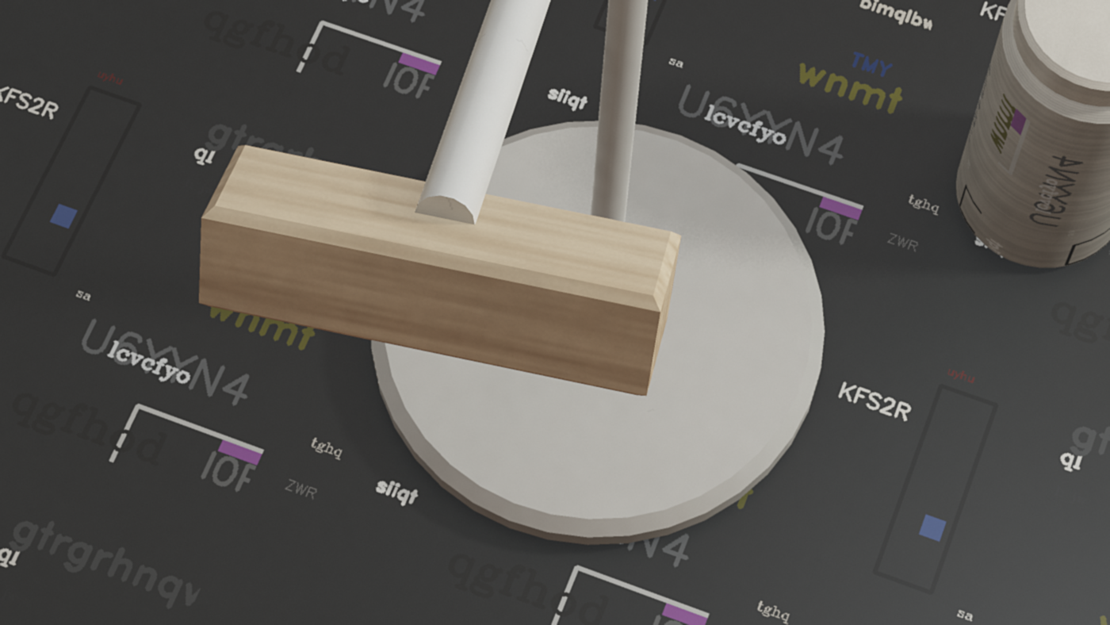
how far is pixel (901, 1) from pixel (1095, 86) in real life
7.2 in

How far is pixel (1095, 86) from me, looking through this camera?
35.2 in

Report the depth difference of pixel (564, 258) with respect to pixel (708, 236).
-18.8 in

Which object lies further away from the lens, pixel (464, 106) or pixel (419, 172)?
pixel (419, 172)

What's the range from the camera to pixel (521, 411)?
38.5 in

